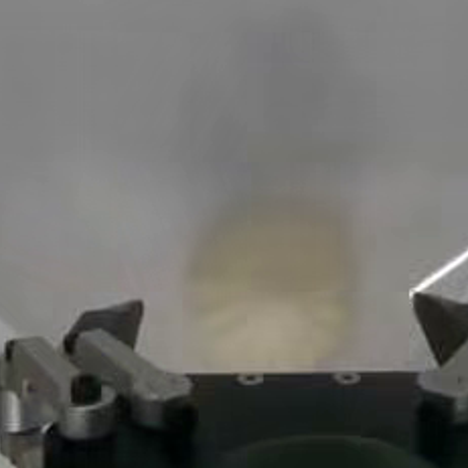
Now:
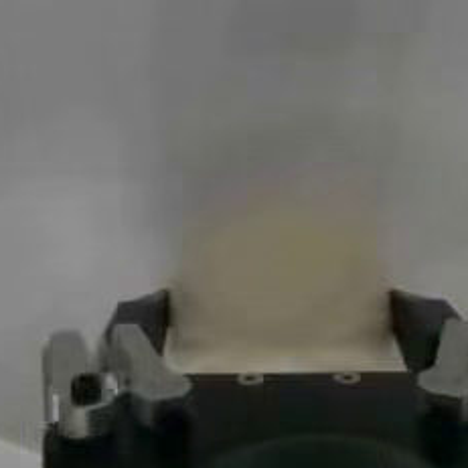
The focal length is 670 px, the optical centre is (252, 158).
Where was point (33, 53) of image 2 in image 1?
[104, 88]
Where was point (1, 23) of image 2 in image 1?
[83, 66]
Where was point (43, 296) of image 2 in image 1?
[98, 264]
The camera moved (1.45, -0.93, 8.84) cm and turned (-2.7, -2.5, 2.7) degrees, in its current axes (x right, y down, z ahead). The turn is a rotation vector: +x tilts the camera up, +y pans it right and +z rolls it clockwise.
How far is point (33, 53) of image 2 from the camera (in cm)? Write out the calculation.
Match in image 1: (104, 88)
Lens distortion: small
Corrected for the turn = (104, 88) rotated by (2.7, 2.5, -2.7) degrees = (130, 63)
Shift in x = 130 − 33 = 97 px
Pixels from centre = 130 − 252 = -122 px
Depth = (focal length × move right − pixels from centre × move ahead) ÷ shift = (670 × 1.45 − (-122) × 8.84) ÷ 97 = (971.5 − (-1078.48)) ÷ 97 = 2049.98 ÷ 97 = 21.1 cm
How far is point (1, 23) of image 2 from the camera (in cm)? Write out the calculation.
Match in image 1: (83, 66)
Lens distortion: small
Corrected for the turn = (83, 66) rotated by (2.7, 2.5, -2.7) degrees = (108, 42)
Shift in x = 108 − 1 = 107 px
Pixels from centre = 108 − 252 = -144 px
Depth = (focal length × move right − pixels from centre × move ahead) ÷ shift = (670 × 1.45 − (-144) × 8.84) ÷ 107 = (971.5 − (-1272.96)) ÷ 107 = 2244.46 ÷ 107 = 21.0 cm
